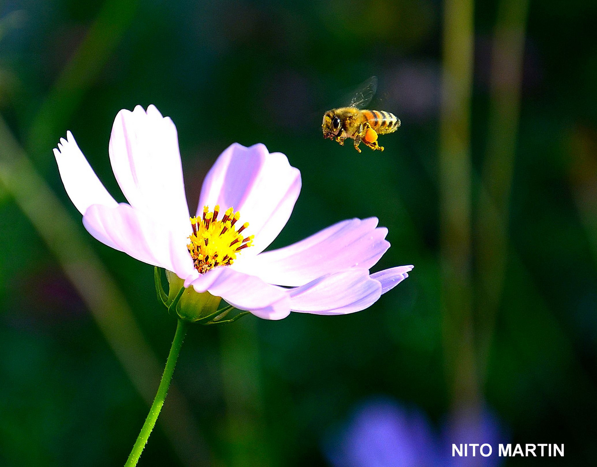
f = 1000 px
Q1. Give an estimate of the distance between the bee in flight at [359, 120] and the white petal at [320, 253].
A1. ~0.053 m.

